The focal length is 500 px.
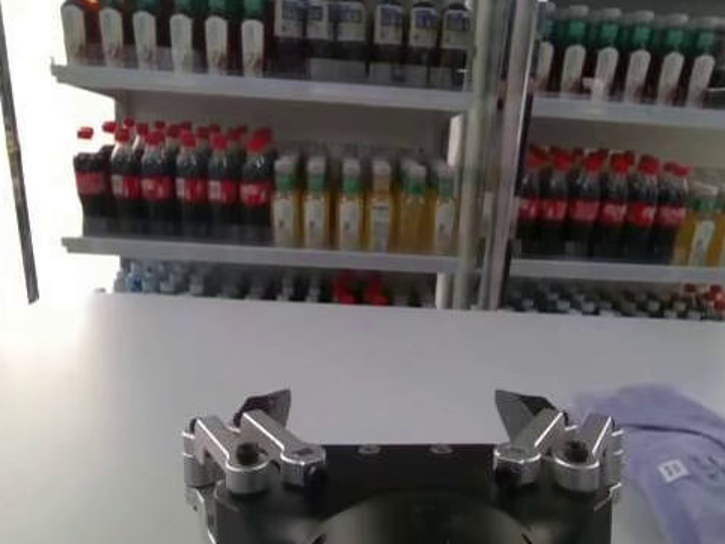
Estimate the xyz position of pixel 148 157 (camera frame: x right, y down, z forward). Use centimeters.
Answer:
(-46.0, -24.5, 107.0)

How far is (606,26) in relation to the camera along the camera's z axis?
1.08m

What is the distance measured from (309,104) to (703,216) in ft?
3.36

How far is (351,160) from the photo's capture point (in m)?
1.16

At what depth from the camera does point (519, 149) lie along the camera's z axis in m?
0.98

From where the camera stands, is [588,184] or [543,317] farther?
[588,184]

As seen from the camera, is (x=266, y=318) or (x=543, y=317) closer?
(x=266, y=318)

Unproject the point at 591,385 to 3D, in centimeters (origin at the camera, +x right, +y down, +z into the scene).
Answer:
(21.3, 10.5, 45.7)

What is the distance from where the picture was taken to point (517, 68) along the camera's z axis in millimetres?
935

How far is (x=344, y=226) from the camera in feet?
3.70

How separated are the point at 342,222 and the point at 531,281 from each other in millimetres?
608

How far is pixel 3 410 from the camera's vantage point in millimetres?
363

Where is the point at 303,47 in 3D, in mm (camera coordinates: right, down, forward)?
(-125, -478, 1066)

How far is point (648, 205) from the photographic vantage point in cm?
114.0

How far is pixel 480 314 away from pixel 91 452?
1.409 ft

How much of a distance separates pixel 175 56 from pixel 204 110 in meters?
0.33

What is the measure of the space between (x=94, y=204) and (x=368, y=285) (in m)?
0.66

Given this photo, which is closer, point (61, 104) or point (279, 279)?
point (279, 279)

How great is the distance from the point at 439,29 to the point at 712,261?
84.6 centimetres

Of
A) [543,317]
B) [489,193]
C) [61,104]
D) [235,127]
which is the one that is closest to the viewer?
[543,317]

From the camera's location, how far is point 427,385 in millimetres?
441

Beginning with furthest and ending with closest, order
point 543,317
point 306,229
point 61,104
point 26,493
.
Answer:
point 61,104
point 306,229
point 543,317
point 26,493

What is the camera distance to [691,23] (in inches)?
42.58
